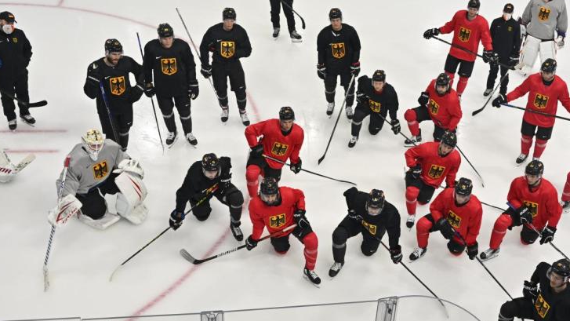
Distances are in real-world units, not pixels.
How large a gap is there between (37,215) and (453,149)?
11.1 feet

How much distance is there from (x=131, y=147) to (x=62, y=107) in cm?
106

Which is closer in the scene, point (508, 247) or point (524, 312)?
point (524, 312)

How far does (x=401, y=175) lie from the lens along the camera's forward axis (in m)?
5.96

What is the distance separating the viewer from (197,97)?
699cm

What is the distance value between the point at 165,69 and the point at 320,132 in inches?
65.0

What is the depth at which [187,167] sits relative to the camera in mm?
5985

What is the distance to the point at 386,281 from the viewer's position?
489cm

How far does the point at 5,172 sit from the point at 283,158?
2283mm

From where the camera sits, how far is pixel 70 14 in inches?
331

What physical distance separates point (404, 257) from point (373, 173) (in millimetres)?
1116

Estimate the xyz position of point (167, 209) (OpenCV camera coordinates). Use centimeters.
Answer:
(-96, 41, 547)

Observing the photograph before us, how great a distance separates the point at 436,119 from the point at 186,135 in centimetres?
233

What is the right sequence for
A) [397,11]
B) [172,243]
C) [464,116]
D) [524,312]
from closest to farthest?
[524,312] → [172,243] → [464,116] → [397,11]

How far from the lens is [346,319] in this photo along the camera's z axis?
3.33 metres

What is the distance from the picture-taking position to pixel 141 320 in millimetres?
3146

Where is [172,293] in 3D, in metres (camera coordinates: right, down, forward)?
(-0.79, 0.95, 4.73)

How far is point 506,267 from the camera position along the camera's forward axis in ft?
16.6

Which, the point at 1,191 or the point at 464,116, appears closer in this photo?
the point at 1,191

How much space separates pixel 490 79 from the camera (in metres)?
7.00

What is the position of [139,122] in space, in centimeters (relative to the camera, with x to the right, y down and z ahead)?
(-142, -37, 658)

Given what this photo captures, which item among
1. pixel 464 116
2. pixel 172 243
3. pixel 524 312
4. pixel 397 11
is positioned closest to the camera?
pixel 524 312

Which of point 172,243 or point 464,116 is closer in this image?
point 172,243
